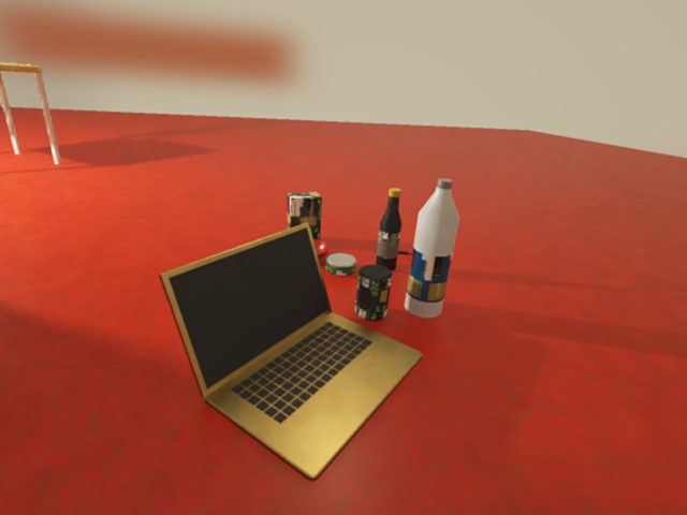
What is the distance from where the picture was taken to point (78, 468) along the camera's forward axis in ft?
1.667

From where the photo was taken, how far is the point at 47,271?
0.977 metres

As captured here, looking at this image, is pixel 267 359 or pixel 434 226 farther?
pixel 434 226

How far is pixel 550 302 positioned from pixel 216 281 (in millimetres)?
835

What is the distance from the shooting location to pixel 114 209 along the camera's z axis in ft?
4.715

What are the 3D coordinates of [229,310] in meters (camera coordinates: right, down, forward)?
(-0.195, 0.091, 0.665)

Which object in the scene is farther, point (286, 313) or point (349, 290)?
point (349, 290)

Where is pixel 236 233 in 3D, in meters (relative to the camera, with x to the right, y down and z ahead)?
(-0.357, -0.081, 1.305)

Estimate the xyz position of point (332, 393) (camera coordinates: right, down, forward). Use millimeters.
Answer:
(-19, 225, 645)

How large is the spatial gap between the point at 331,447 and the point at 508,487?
244 mm

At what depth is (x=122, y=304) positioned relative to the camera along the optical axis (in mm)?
868

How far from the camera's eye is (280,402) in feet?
2.025

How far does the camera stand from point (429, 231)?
32.41 inches

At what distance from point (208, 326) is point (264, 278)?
0.141 metres

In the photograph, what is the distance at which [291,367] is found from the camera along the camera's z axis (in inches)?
27.36

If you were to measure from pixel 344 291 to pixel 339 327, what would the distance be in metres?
0.183

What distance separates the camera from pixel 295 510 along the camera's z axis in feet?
1.567

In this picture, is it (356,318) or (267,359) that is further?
(356,318)

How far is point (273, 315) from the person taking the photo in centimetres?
74.0

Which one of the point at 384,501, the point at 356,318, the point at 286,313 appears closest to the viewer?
the point at 384,501

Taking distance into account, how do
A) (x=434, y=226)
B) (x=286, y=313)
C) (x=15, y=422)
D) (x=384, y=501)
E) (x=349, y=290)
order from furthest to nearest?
1. (x=349, y=290)
2. (x=434, y=226)
3. (x=286, y=313)
4. (x=15, y=422)
5. (x=384, y=501)

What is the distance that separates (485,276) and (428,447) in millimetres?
665

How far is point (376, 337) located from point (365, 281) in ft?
0.393
